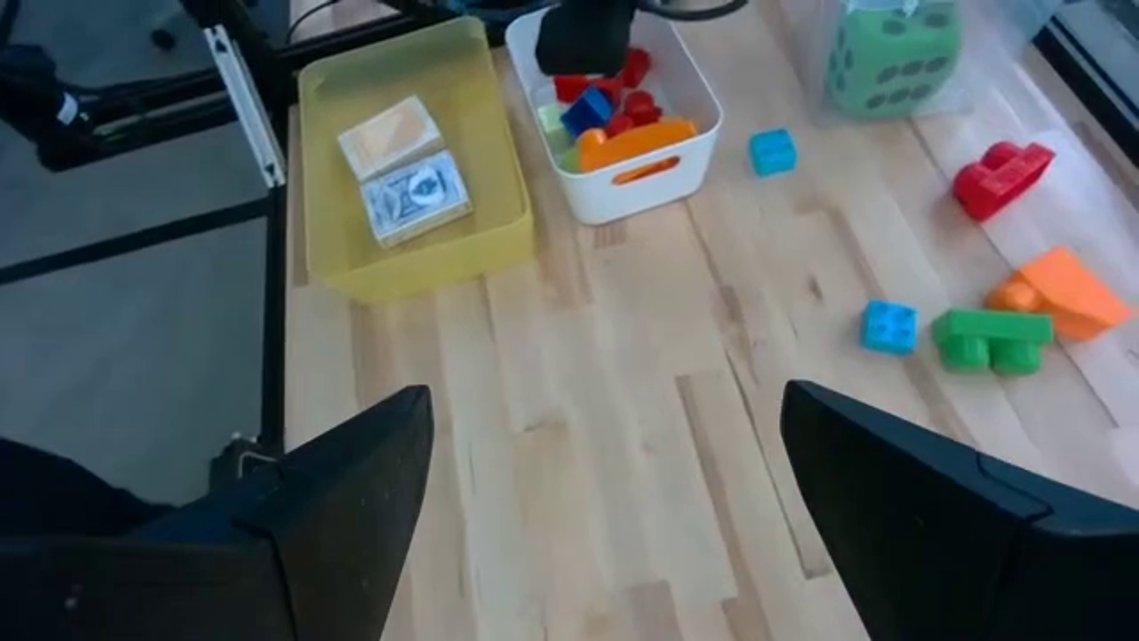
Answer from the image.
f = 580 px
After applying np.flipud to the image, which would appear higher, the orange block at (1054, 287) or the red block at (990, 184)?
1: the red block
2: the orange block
2: the orange block
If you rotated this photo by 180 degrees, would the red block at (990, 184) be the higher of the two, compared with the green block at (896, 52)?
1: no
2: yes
2: yes
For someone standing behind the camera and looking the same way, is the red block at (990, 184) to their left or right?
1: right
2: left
1: right
